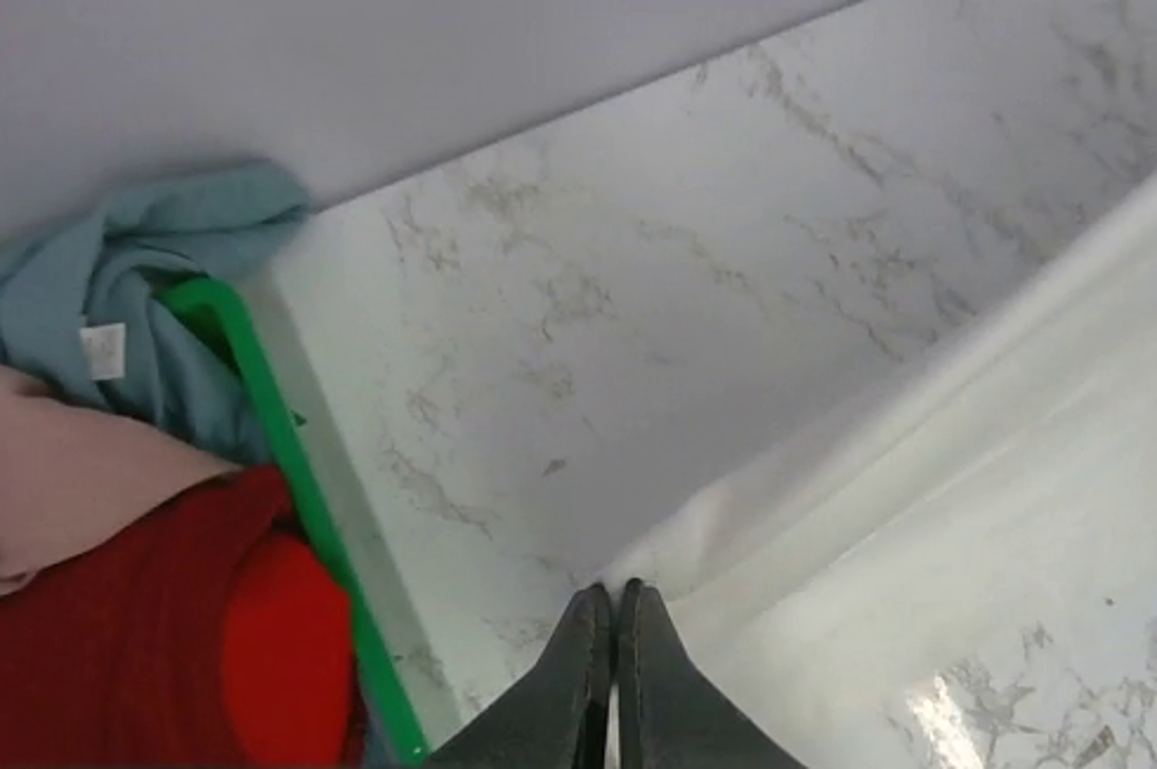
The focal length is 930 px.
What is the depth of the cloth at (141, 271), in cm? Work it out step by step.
Real size ≈ 10.0 cm
Edge pixels: (95, 405), (173, 180)
Size in pixels = √((173 - 95)² + (405 - 180)²) = 238 px
Depth = focal length · real size / size in pixels = 930 · 10.0 / 238 = 39.1 cm
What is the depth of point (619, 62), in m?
0.470
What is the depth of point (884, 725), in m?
0.441
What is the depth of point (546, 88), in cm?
46.3
